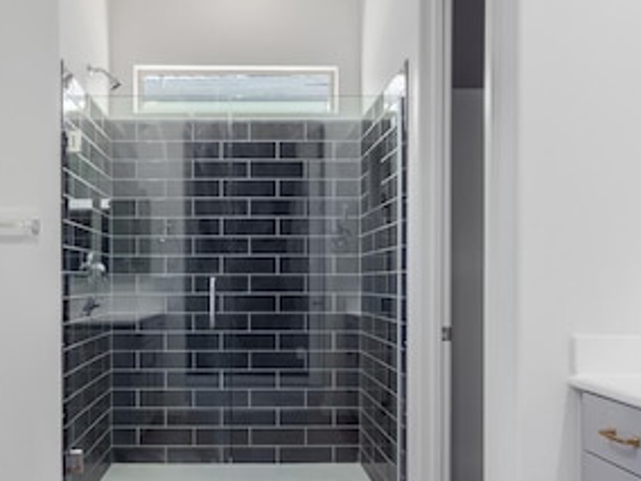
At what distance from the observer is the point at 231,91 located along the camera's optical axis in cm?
461

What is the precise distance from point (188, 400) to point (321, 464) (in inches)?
29.6

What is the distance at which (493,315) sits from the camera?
217cm

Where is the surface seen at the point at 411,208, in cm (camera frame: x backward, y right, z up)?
(-317, 35, 12)

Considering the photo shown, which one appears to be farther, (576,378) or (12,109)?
(12,109)

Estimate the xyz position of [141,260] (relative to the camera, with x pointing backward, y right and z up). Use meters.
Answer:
(-3.83, -0.89, -0.10)

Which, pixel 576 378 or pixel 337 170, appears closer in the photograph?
pixel 576 378

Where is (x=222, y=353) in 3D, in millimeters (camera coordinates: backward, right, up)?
(-3980, -506, -578)

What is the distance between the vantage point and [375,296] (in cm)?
378

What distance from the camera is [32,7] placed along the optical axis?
3.14m

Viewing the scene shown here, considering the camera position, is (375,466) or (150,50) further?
(150,50)

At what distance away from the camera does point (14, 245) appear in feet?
10.0

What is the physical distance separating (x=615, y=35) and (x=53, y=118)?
207 cm

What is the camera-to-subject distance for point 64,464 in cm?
307

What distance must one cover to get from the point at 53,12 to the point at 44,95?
1.12ft

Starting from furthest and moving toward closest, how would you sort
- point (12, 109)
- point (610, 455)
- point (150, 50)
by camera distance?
point (150, 50) → point (12, 109) → point (610, 455)

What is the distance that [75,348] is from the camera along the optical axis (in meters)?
3.27

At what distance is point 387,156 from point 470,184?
16.4 inches

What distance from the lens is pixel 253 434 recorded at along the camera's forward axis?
3.97 m

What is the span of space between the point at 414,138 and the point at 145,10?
212cm

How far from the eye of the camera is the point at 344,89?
15.3 feet

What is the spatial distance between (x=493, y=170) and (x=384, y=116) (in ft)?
4.96

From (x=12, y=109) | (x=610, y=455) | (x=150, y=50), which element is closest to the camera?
(x=610, y=455)
